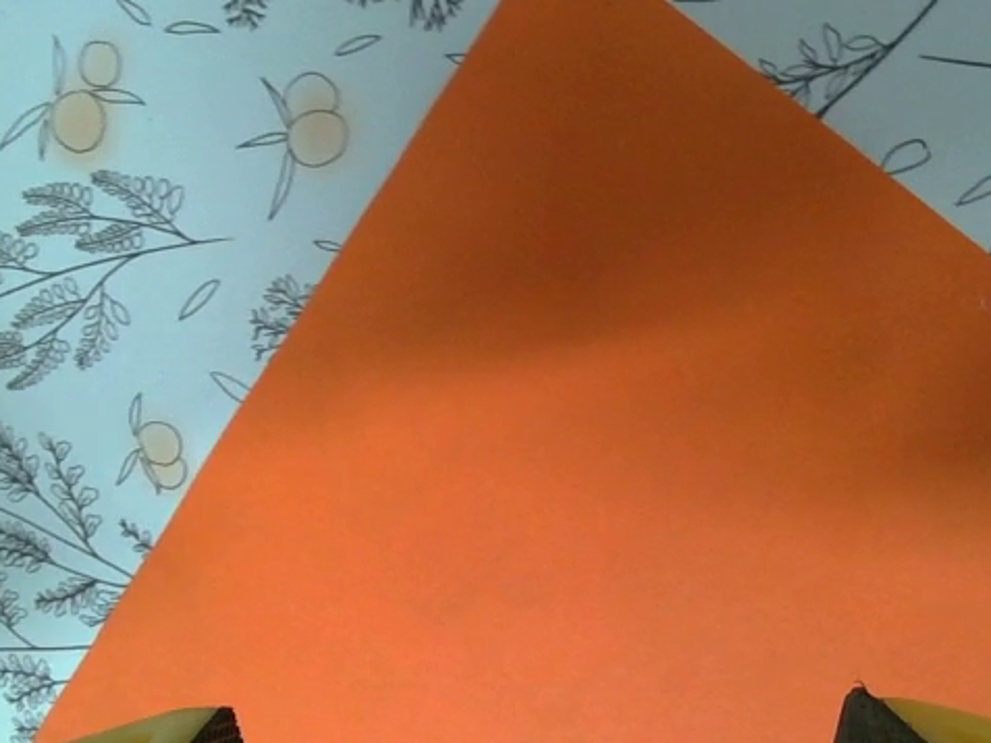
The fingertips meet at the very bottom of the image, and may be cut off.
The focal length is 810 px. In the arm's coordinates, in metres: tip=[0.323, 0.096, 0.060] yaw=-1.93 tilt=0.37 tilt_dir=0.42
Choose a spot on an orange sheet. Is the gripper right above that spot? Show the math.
Orange sheet: pixel (651, 436)
Spot straight below the gripper: (615, 589)
Offset right in the image ≈ 0.006 m
Offset up in the image ≈ 0.027 m
Image right, in the arm's axes = (cos(yaw), sin(yaw)) = (cos(-1.93), sin(-1.93)) = (-0.352, -0.936)
Image up, in the arm's axes = (-sin(yaw), cos(yaw)) = (0.936, -0.352)
Move = offset right · image right + offset up · image up = 0.006 · (-0.352, -0.936) + 0.027 · (0.936, -0.352) = (0.023, -0.015) m
Goal = tip + move = (0.323, 0.096) + (0.023, -0.015) = (0.346, 0.081) m
Length of the move = √(0.023² + (-0.015)²) = 0.027 m
Lined up (within 0.02 m)? 0.027 ≥ 0.02, so no
